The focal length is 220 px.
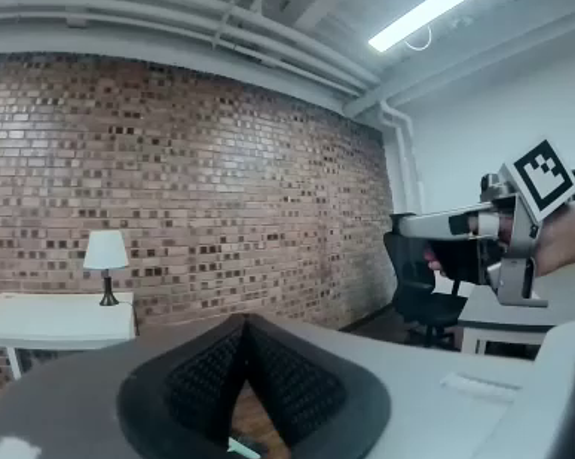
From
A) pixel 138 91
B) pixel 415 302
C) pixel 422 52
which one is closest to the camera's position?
pixel 138 91

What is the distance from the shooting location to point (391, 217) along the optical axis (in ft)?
6.269

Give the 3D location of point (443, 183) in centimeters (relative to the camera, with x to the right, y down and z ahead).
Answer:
(181.0, -48.2, 238.3)

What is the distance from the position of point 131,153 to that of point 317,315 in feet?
6.519

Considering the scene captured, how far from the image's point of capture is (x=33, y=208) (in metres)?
0.771

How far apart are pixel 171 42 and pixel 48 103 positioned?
41.80 inches

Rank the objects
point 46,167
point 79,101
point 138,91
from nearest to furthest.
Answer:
point 46,167 → point 79,101 → point 138,91

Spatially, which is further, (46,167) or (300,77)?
(300,77)

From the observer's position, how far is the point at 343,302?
2.280 meters

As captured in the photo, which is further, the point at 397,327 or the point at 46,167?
the point at 397,327

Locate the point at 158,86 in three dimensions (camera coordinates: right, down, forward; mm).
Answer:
(-891, -1016, 1228)

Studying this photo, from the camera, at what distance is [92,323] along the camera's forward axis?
0.645 meters

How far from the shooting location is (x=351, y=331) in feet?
7.611

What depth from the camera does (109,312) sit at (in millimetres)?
767

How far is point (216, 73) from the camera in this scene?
4.947 feet

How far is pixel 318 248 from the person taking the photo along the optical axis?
2.083 meters

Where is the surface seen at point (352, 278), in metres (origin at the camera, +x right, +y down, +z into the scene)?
(0.691, 0.518, 2.383)

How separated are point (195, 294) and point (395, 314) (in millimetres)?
2402

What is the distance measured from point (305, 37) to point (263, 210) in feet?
4.770

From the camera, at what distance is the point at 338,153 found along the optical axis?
2.365 meters

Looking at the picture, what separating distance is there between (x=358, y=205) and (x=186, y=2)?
8.246ft

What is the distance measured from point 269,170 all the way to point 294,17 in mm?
1316

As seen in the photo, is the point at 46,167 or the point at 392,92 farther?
the point at 392,92
